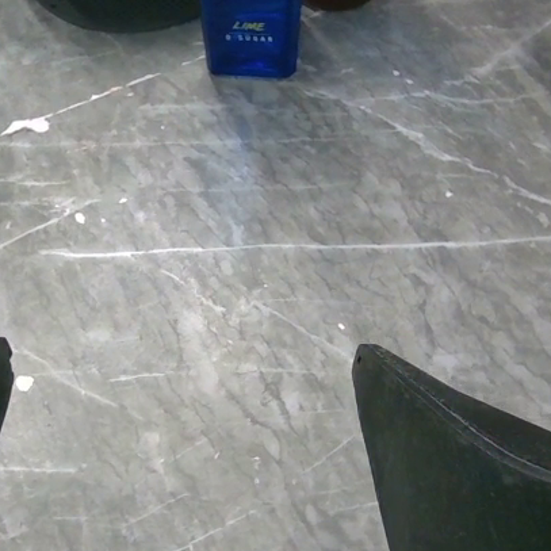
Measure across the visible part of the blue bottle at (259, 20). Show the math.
Physical span ≈ 5.8 cm
Opposite edges: (202, 20), (299, 20)
Apparent span = 299 − 202 = 97 px
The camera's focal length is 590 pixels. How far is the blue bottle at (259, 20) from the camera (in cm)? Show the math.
Depth = focal length × physical span ÷ apparent span = 590 × 5.8 ÷ 97 = 35.3 cm
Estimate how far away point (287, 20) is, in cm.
34.6
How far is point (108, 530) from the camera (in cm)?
30.3
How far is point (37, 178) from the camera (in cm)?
38.4
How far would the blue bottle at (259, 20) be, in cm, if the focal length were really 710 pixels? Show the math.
Depth = focal length × physical span ÷ apparent span = 710 × 5.8 ÷ 97 = 42.5 cm
